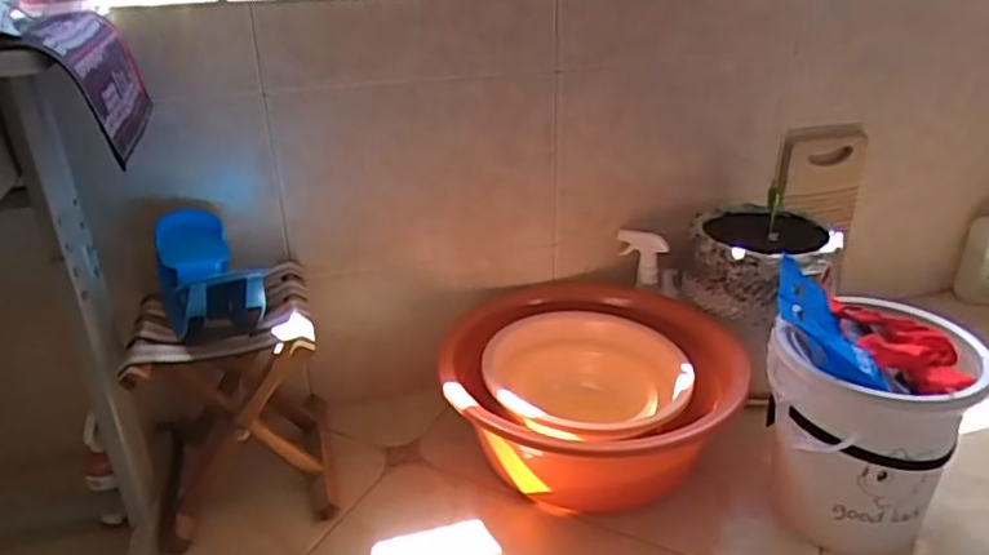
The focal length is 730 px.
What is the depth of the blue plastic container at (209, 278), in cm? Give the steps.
Opposite edges: (200, 209), (200, 341)
Real span ~ 18.4 cm
Apparent span = 341 - 209 = 132 px
Distance = focal length * real span / apparent span = 730 * 18.4 / 132 = 101.8 cm
